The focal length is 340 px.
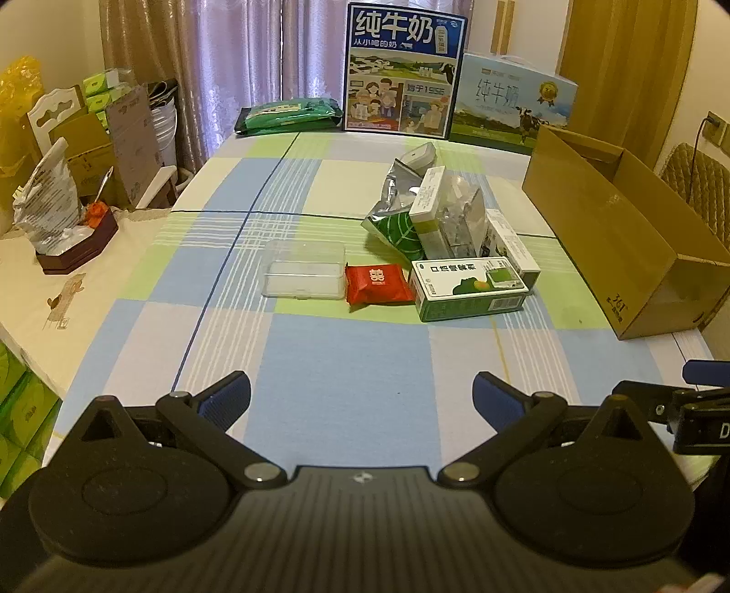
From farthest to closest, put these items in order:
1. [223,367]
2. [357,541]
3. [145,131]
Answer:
[145,131], [223,367], [357,541]

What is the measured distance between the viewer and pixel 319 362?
28.6cm

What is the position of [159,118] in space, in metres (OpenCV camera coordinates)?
(-0.871, -0.740, 1.132)

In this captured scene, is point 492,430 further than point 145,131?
No

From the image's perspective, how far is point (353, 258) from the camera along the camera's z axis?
1.273 feet

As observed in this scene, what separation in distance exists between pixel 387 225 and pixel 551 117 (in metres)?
0.539

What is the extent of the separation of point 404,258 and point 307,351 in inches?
6.47

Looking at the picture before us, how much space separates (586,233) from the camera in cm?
37.1

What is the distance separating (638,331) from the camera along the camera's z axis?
0.997 feet

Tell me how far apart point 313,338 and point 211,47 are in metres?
1.603

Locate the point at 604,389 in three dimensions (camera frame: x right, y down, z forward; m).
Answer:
(0.246, 0.100, 0.272)

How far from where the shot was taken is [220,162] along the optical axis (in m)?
0.542

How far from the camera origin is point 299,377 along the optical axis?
273mm

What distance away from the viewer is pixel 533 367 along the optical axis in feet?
0.957

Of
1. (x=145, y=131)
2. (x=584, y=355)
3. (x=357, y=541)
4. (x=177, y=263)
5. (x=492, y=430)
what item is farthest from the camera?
(x=145, y=131)

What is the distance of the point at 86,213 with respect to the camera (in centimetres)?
79.7

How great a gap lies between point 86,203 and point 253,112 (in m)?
0.758

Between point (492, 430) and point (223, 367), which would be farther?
point (223, 367)

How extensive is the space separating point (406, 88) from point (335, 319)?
0.515 m

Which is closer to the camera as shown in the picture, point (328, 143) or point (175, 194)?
point (328, 143)

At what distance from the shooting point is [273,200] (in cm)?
46.4

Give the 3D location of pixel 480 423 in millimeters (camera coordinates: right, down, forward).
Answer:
(95, 107, 251)

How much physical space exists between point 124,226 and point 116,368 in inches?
32.41
